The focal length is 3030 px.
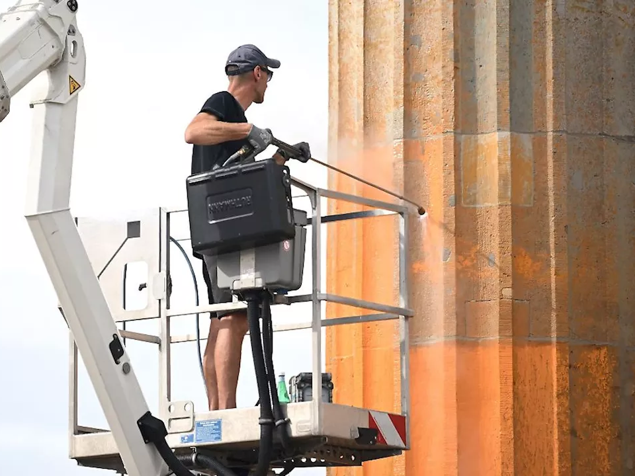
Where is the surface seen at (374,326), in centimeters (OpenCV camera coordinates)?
(43, 67, 2295)

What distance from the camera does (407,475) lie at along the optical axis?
2192 cm

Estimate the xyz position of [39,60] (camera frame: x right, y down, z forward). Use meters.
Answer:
(-1.59, -1.01, 17.31)

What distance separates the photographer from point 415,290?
22533 mm

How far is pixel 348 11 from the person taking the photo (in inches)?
952

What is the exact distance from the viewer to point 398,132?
2294 centimetres

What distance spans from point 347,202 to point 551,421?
2855mm

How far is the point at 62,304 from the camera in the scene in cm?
1717

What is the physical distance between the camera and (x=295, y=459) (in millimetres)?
19390

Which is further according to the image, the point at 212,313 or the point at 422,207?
the point at 422,207

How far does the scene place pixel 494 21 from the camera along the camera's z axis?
74.3 ft

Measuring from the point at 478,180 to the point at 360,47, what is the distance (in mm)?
1807

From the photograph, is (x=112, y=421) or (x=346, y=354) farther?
(x=346, y=354)

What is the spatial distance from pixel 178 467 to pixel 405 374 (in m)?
2.84

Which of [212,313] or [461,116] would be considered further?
[461,116]

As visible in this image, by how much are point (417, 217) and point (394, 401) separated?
1.44m

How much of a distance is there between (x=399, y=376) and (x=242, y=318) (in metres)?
3.60

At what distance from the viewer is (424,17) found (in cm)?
2305

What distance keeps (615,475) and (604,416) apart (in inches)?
17.4

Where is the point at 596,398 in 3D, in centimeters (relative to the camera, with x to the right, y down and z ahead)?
(202, 116, 2197)

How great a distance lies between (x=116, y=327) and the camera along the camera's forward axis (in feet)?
57.4
